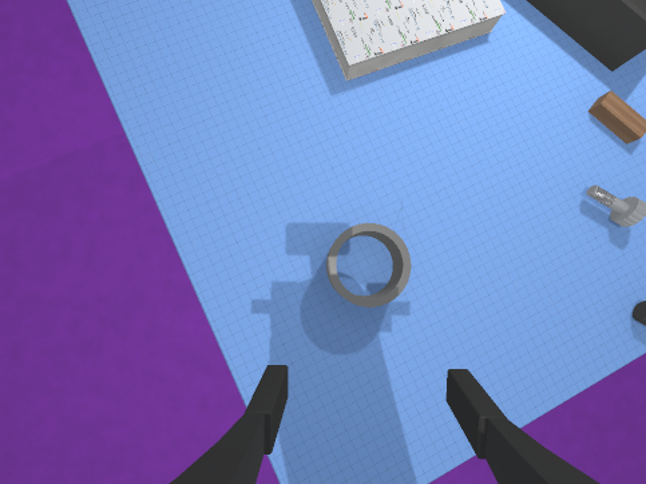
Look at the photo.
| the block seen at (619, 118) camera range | 0.421 m. |
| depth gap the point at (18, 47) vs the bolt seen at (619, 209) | 0.921 m. |
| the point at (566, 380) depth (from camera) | 0.407 m. |
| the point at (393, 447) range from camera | 0.395 m. |
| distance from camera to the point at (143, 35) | 0.436 m. |
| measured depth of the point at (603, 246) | 0.425 m. |
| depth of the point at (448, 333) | 0.409 m. |
